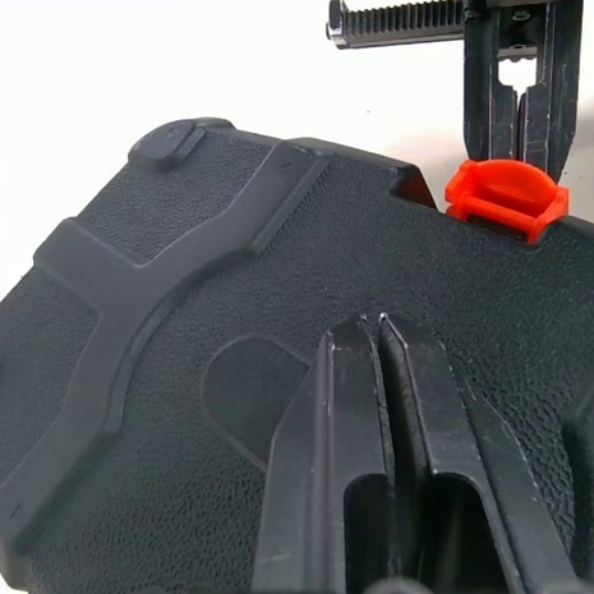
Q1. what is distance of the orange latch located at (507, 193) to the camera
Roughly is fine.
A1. Around 12 centimeters.

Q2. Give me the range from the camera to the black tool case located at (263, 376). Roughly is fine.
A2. I'd say 11 centimeters.

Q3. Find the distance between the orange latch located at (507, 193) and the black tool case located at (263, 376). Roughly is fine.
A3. It comes to 7 centimeters.

